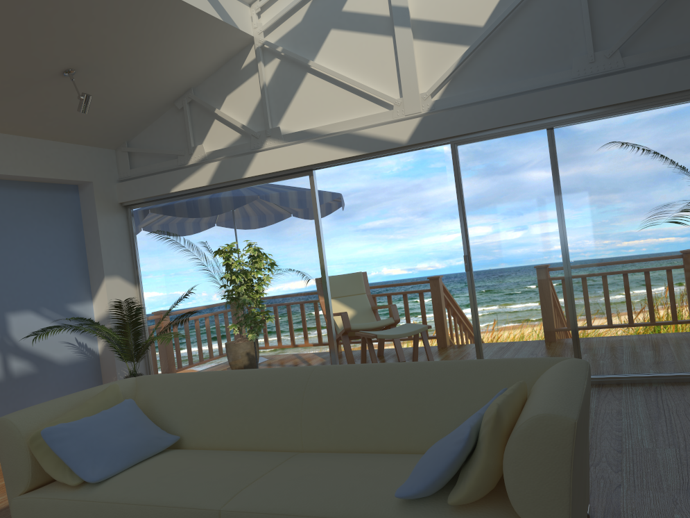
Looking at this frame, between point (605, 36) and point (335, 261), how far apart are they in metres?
7.84

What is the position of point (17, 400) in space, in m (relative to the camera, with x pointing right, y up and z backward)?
(-2.80, -1.21, -5.26)

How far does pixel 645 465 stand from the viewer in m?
2.90

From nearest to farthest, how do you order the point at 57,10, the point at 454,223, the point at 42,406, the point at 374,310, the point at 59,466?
the point at 59,466, the point at 42,406, the point at 57,10, the point at 374,310, the point at 454,223

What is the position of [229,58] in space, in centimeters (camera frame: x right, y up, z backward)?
(-107, 187, -575)

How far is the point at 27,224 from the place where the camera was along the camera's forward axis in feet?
18.2

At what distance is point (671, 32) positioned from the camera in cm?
427

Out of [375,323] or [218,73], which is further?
[375,323]

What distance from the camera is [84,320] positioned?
5416 mm

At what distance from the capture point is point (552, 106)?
4518 millimetres

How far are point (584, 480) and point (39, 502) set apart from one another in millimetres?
2126

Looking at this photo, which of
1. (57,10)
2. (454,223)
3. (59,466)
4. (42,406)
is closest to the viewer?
(59,466)

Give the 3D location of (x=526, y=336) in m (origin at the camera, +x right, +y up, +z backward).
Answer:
(1.41, -0.60, -4.75)

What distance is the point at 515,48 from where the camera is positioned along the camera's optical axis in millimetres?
4701

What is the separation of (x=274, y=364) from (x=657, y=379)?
10.5 ft

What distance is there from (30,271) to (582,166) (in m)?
4.74

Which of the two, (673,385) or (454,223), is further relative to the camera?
(454,223)

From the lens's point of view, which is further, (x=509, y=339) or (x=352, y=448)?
(x=509, y=339)

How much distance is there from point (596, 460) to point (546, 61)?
9.66 feet

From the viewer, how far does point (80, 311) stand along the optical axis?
19.6 ft

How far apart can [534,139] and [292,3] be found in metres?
2.43

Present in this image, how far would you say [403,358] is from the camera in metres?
6.50

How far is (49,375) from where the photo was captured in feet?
18.3
